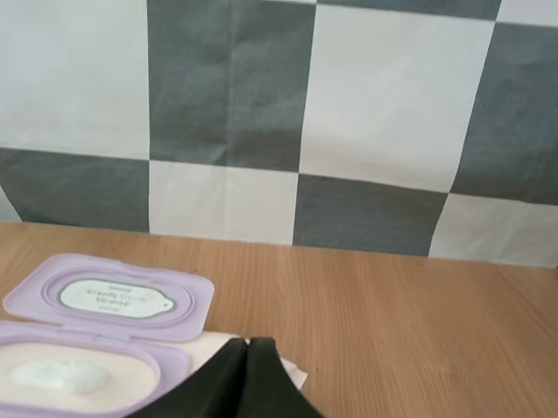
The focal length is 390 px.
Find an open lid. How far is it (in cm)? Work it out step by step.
Position in the image: (111, 295)
Endpoints: (22, 282), (206, 315)
Apparent size = √((206 - 22)² + (315 - 282)²) = 187 px
Actual size ≈ 11.0 cm
Distance from the camera = focal length · actual size / apparent size = 390 · 11.0 / 187 = 22.9 cm
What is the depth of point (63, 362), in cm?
18.6
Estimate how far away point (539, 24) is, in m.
0.331
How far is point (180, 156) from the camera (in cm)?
40.4
